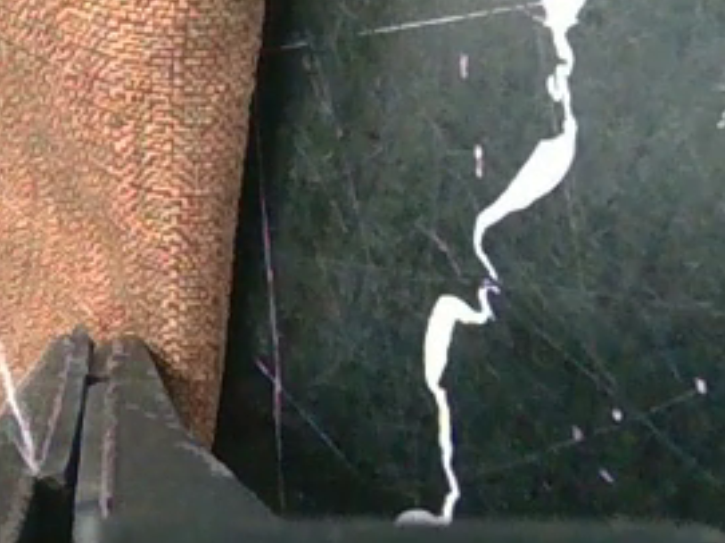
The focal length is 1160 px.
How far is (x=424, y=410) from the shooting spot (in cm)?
12.6

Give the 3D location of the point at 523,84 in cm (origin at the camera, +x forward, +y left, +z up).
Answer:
(11.2, -1.4, 1.8)

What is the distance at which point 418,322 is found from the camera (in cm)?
12.5

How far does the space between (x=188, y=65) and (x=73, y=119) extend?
24 mm

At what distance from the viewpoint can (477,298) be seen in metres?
0.12

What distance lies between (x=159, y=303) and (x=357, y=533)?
0.355 ft

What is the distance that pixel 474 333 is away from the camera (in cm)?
12.0

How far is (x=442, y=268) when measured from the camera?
0.399 feet

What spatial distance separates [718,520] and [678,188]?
0.094 ft

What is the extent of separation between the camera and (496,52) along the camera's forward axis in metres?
0.11

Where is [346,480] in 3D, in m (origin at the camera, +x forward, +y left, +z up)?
(0.134, 0.002, -0.024)

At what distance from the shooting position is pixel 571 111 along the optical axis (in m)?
0.11

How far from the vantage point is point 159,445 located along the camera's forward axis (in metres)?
0.10

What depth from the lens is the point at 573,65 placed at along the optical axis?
10.9 centimetres

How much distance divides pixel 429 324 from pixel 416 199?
13 millimetres

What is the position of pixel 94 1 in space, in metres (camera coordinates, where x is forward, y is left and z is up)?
(0.132, 0.031, 0.032)
